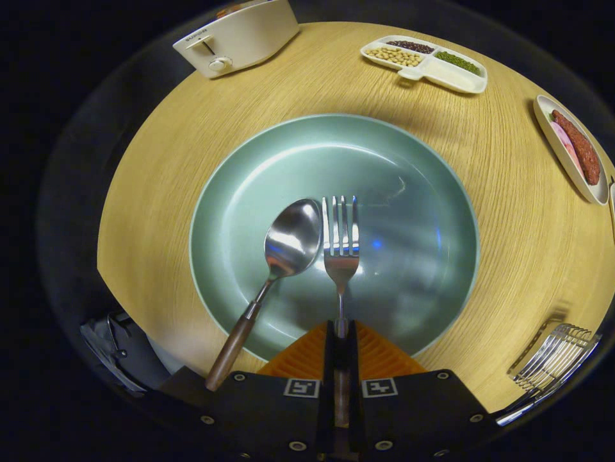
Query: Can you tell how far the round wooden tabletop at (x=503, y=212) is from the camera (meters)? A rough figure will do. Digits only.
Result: 0.13
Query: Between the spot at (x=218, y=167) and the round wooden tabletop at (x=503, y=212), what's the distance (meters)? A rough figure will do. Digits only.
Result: 0.25
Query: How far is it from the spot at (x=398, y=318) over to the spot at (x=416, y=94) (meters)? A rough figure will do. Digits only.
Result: 0.25
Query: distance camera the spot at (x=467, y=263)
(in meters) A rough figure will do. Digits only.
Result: 0.11
